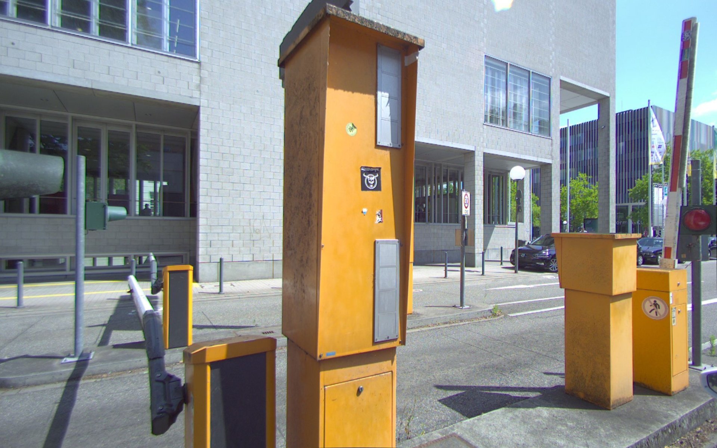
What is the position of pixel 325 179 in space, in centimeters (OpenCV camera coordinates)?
(-15, -18, 148)

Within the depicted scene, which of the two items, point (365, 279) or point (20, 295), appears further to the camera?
point (365, 279)

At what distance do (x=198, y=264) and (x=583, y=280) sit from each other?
9674mm

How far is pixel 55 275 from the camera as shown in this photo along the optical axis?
10.2 metres

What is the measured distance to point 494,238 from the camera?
66.0 ft

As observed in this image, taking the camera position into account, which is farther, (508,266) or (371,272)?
(508,266)

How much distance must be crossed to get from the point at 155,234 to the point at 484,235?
15.5 m

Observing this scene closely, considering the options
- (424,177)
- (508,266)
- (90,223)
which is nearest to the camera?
(90,223)

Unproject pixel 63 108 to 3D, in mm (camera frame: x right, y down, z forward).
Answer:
(-8753, -3345, 10816)

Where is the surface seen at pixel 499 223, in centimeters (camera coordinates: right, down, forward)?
(768, -16, 2036)

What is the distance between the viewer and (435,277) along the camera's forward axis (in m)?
11.6

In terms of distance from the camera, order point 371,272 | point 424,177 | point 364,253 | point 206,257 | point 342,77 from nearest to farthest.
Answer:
point 342,77 < point 206,257 < point 371,272 < point 364,253 < point 424,177

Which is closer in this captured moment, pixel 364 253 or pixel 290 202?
pixel 290 202

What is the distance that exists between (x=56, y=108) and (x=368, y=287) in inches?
407

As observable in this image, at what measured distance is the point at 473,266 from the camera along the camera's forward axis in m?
14.4

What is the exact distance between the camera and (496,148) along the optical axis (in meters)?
16.4

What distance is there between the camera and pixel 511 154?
17005 mm

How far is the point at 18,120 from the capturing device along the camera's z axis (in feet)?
41.8

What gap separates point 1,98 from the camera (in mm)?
10086

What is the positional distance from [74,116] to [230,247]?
631 cm

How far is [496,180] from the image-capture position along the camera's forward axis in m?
21.0

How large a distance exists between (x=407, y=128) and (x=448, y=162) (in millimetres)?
18166

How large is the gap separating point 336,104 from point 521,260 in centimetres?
1538
